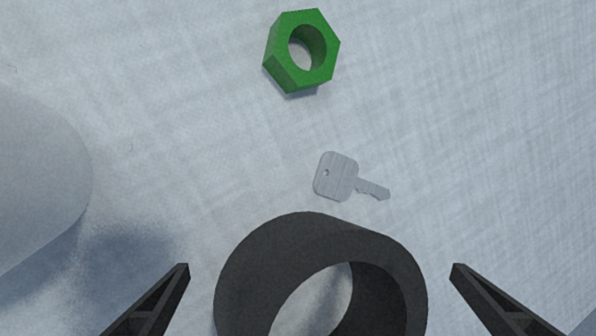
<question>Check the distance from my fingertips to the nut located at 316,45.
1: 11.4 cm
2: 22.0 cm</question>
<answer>1</answer>
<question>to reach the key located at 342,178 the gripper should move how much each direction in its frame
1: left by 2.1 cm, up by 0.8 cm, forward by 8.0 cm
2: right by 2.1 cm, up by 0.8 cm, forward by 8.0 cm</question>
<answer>2</answer>
